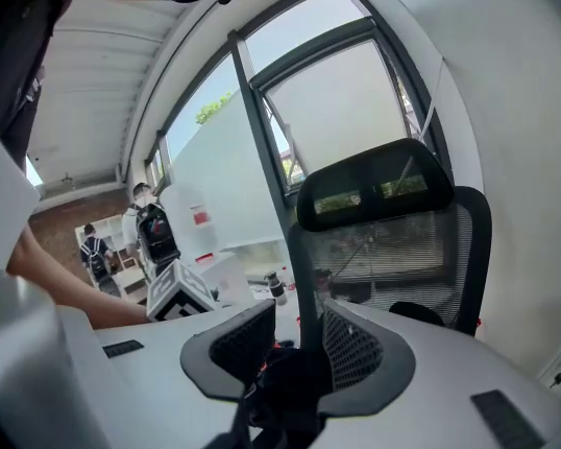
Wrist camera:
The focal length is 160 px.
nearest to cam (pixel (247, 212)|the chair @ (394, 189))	chair @ (394, 189)
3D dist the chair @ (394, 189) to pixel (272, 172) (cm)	75.1
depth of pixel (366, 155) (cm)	31.6
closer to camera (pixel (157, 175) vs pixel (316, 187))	pixel (316, 187)
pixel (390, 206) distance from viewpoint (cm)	29.9
